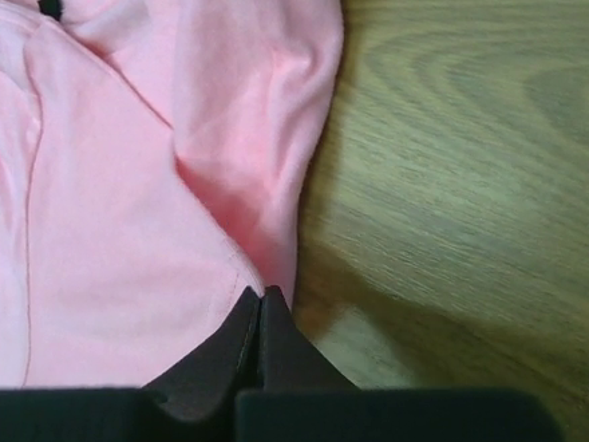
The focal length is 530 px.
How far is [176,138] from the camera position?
18.3cm

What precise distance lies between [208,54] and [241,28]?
1.4 cm

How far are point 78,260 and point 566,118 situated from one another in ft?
0.655

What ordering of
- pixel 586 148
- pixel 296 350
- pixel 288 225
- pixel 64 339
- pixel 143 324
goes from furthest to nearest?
pixel 64 339
pixel 143 324
pixel 288 225
pixel 586 148
pixel 296 350

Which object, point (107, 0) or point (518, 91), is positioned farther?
point (107, 0)

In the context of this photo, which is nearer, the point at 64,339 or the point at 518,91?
the point at 518,91

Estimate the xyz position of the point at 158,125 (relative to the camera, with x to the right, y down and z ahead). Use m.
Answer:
(-0.052, -0.037, 0.202)

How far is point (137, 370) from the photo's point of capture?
0.701 feet

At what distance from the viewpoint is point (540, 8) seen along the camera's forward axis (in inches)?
5.11

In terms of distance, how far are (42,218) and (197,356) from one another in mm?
193

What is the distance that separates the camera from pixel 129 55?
216mm

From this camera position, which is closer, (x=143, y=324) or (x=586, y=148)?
(x=586, y=148)

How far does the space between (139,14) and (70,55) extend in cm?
3.8

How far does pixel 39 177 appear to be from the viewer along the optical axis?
0.252 m

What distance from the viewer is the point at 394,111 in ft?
0.502

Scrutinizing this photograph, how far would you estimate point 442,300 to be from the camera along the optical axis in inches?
5.67

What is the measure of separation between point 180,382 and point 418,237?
3.43 inches

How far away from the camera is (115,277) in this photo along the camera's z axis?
218 mm

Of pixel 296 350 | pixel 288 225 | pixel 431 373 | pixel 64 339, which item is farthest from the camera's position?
pixel 64 339

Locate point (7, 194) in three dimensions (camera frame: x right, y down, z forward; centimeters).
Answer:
(-15.4, -1.4, 27.8)

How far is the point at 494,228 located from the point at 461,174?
17 millimetres

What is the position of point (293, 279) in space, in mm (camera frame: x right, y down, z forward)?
(0, 19, 171)

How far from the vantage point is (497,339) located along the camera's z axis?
13.5cm
